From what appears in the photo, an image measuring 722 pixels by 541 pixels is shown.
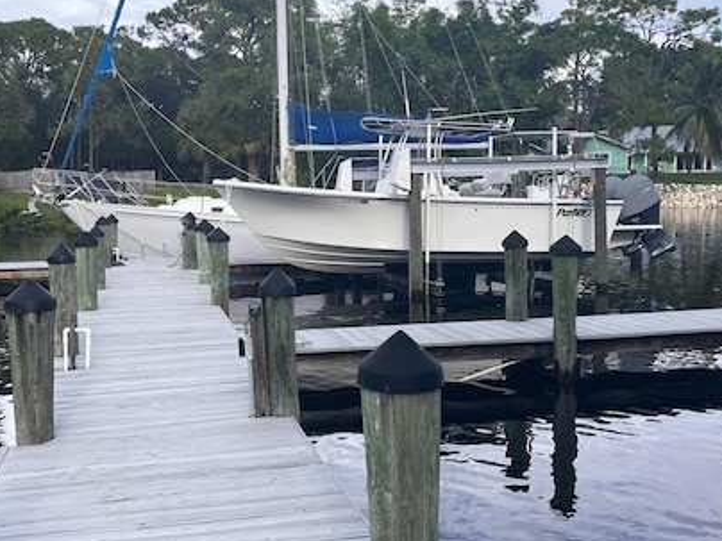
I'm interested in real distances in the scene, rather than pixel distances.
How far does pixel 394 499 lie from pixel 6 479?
3542 millimetres

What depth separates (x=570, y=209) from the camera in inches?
907

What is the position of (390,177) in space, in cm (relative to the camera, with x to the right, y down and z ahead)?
(71, -225, 2205)

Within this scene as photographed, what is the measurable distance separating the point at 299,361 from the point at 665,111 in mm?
63356

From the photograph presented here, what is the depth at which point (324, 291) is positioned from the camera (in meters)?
24.6

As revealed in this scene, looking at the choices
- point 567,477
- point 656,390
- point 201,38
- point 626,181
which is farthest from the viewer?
point 201,38

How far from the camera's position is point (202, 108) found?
175 ft

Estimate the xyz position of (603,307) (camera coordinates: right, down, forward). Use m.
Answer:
(5.22, 0.81, 19.87)

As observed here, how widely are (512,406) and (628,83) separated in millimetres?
60246

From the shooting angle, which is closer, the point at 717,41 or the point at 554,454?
the point at 554,454

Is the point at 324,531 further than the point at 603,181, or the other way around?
the point at 603,181

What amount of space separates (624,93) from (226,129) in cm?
3104

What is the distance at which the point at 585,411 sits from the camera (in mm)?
12370

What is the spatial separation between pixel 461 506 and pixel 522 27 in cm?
6395

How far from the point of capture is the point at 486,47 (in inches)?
2526

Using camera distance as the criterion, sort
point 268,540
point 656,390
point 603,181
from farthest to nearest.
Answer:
point 603,181 > point 656,390 > point 268,540

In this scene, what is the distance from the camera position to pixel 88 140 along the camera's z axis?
55552 millimetres

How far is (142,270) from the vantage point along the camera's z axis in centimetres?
1973

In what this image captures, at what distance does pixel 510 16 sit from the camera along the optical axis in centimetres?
6858

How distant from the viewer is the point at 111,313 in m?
13.8

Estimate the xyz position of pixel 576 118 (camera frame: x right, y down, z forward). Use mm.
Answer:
(15886, -11225, 67819)

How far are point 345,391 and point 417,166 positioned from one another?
9.44m
